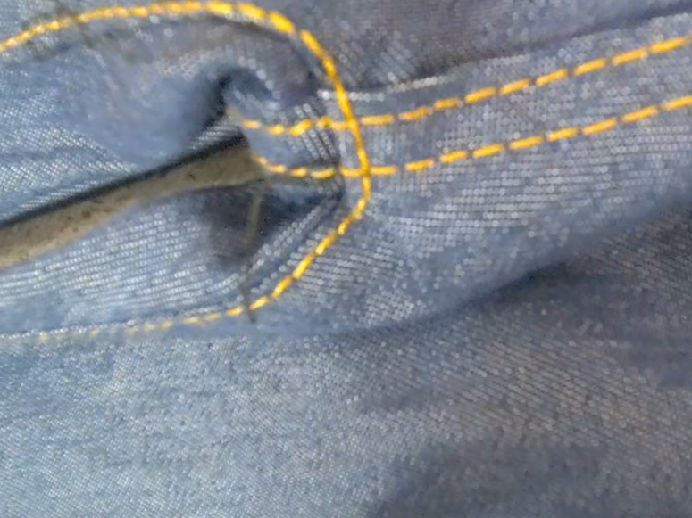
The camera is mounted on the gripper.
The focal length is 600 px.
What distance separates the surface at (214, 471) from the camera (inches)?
Looks like 4.5 in.
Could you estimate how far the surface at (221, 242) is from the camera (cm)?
10.0 cm, roughly.
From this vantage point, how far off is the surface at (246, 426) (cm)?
It's about 11.2 cm away.
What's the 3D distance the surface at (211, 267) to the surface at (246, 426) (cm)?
That's roughly 3.0 cm.
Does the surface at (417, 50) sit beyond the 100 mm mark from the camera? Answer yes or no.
no
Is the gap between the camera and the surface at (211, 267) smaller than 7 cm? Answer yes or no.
no
